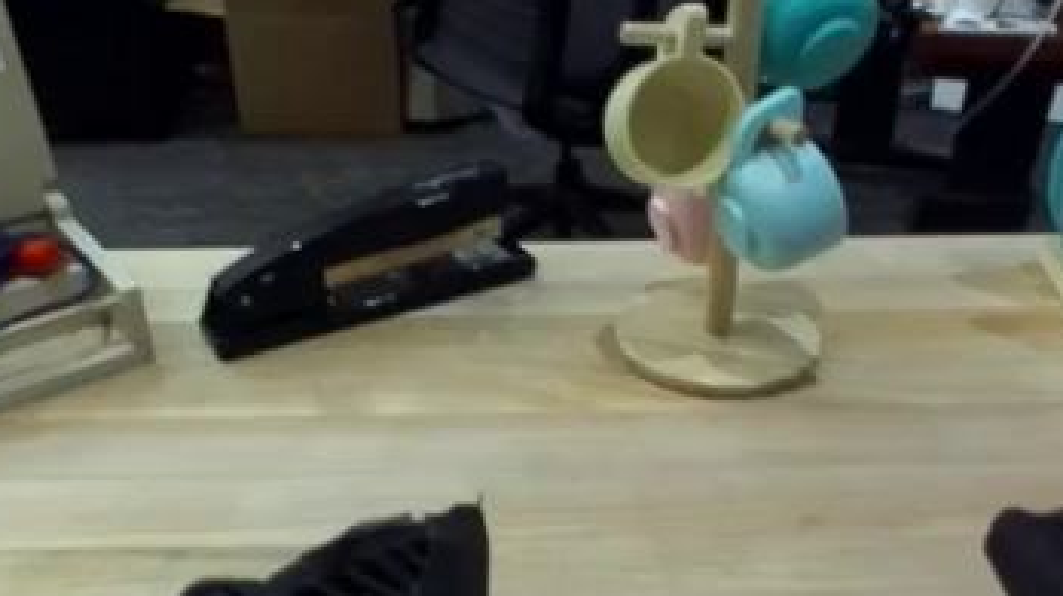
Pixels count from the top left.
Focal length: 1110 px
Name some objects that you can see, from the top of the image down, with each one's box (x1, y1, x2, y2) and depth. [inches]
beige mug: [605, 3, 745, 189], 18.2 in
teal mug: [715, 89, 849, 272], 18.0 in
black stapler: [202, 162, 535, 361], 22.9 in
pink mug: [648, 189, 715, 263], 20.1 in

